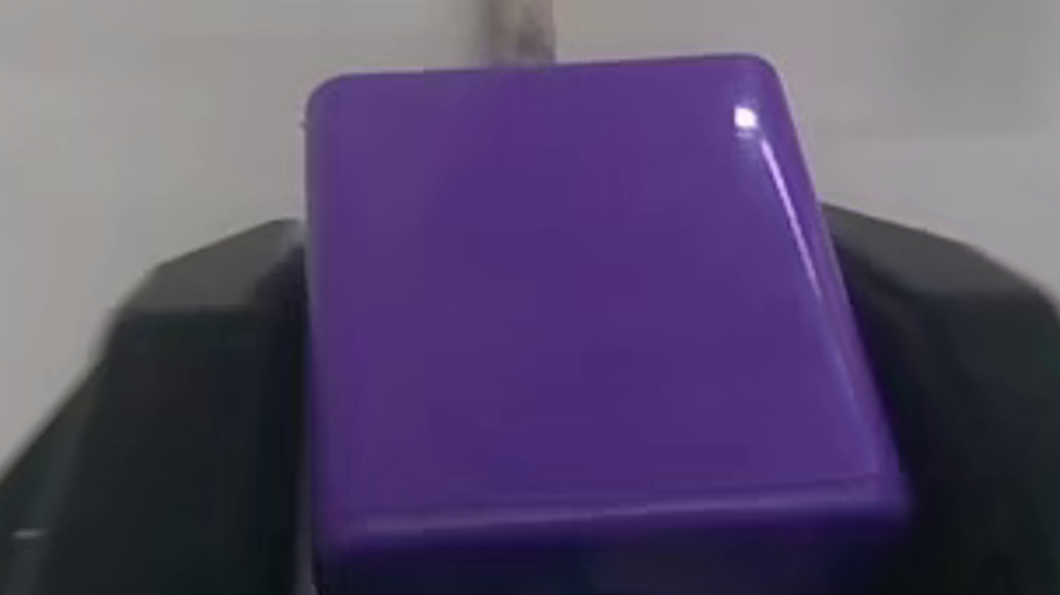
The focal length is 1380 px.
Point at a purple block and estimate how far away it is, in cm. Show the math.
Location: (599, 390)
Opposite edges: (314, 394), (866, 365)
Span in the image = √((866 − 314)² + (394 − 365)²) = 553 px
Actual span ≈ 3.0 cm
Depth = focal length × actual span ÷ span in the image = 1380 × 3.0 ÷ 553 = 7.5 cm
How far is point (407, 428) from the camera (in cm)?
7.2
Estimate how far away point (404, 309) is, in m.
0.077
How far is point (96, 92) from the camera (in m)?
0.116
